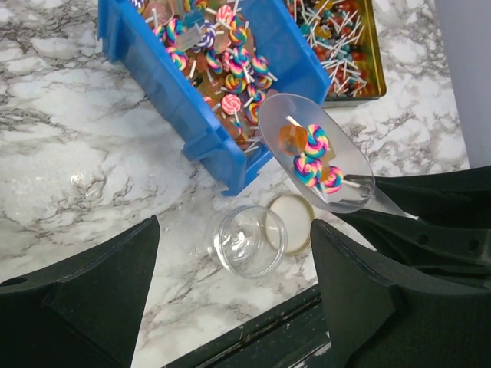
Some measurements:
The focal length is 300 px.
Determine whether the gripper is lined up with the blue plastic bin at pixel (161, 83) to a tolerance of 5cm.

No.

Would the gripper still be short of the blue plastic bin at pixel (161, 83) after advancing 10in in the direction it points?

No.

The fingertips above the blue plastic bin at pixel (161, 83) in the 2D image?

No.

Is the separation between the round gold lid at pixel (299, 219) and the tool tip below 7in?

No.

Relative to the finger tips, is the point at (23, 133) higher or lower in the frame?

Higher.

